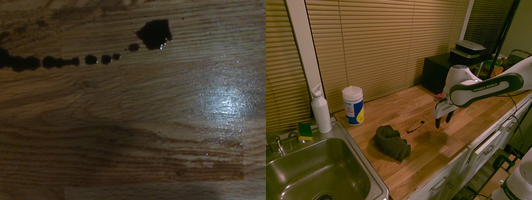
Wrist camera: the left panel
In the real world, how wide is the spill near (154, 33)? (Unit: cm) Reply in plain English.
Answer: The spill near (154, 33) measures 2.6 cm across.
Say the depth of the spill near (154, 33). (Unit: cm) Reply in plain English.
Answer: Measured from the camera, the spill near (154, 33) is 21.5 cm away.
